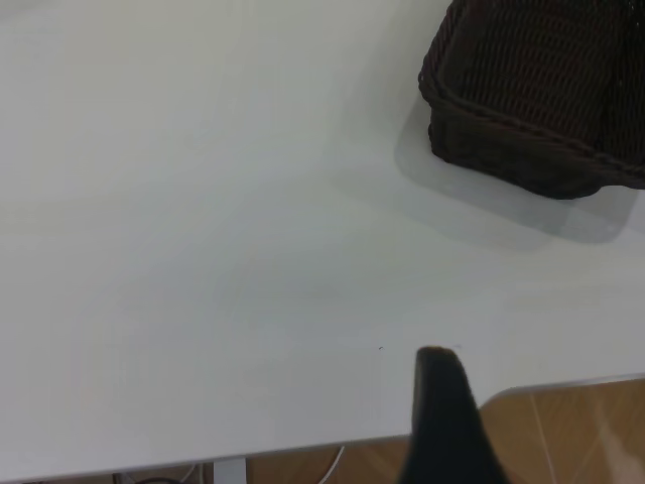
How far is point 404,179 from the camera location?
0.55 metres

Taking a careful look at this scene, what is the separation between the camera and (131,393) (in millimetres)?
470

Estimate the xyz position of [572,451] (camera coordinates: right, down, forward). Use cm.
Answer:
(48.2, 40.0, 123.4)

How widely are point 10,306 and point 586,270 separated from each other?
0.47 meters

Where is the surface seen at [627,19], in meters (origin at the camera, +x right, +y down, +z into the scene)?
(0.275, -0.213, 0.575)

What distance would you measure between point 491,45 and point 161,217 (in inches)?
12.99

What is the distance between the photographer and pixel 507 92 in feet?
1.77

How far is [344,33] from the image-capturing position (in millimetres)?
622

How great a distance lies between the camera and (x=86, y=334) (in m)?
0.49

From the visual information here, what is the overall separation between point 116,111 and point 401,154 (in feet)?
0.89

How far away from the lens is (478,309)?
19.57 inches

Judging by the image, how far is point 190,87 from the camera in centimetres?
59.6

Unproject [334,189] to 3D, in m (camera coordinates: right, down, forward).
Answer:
(0.004, -0.054, 0.546)

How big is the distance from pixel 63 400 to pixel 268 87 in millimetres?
330

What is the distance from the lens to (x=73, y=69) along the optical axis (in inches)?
23.84

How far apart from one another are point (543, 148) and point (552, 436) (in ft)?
3.16

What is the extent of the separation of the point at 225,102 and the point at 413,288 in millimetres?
254

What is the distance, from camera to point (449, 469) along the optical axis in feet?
0.27
